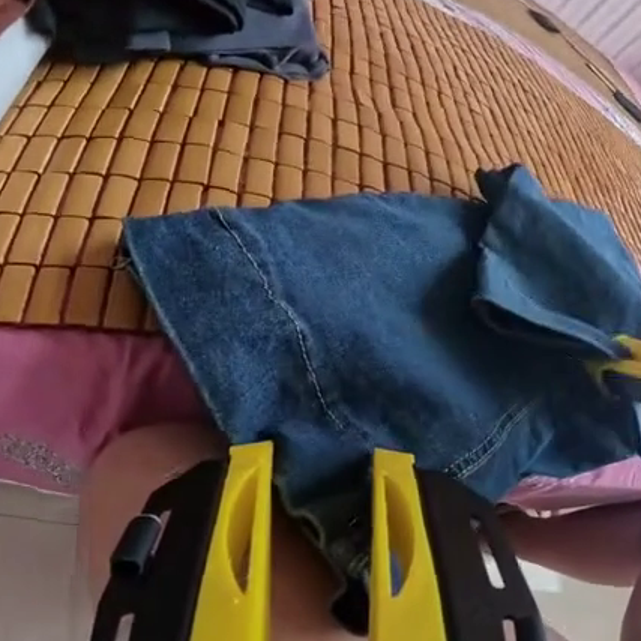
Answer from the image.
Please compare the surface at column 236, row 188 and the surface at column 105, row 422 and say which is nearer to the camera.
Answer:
The nearer one is the surface at column 105, row 422.
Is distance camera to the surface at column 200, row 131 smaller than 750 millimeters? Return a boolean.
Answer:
True
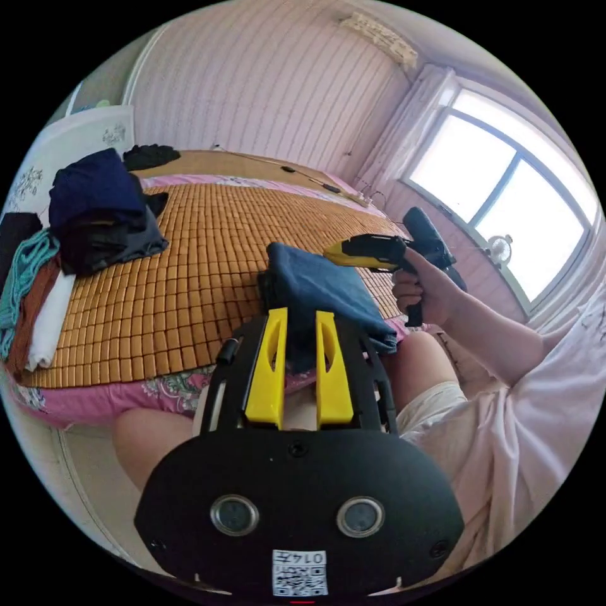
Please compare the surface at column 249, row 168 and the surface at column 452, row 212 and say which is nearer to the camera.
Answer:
The nearer one is the surface at column 249, row 168.
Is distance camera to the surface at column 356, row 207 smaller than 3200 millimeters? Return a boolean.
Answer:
True
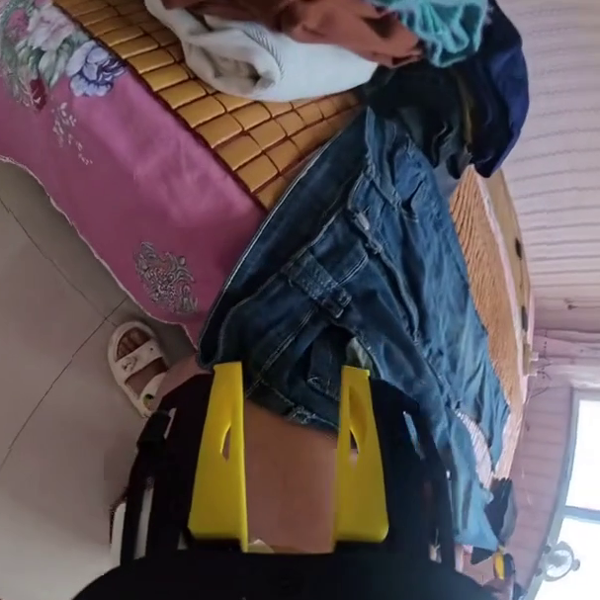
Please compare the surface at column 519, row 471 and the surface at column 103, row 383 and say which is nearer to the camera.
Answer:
The nearer one is the surface at column 103, row 383.
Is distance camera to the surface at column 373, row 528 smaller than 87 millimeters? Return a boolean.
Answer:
True
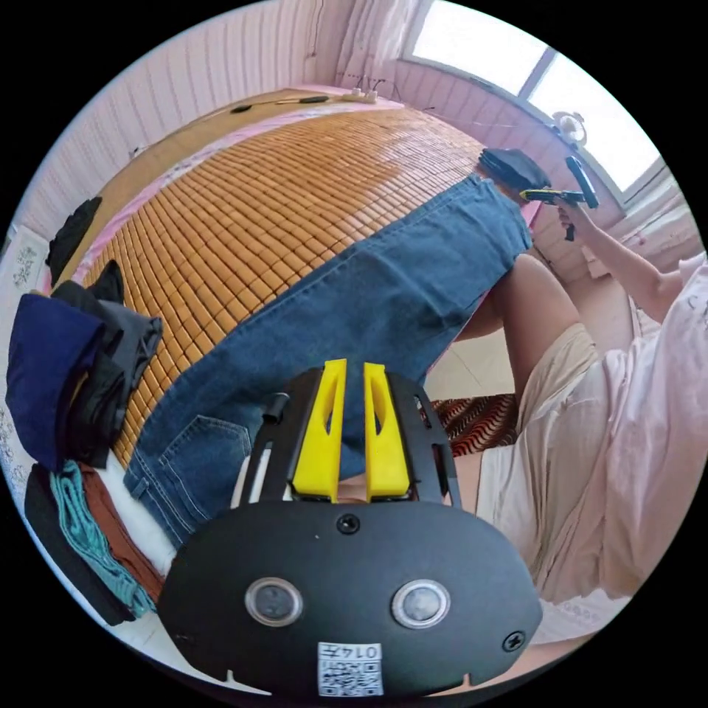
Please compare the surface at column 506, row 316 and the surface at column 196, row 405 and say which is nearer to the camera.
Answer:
The nearer one is the surface at column 196, row 405.
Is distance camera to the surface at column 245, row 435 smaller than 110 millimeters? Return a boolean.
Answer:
False
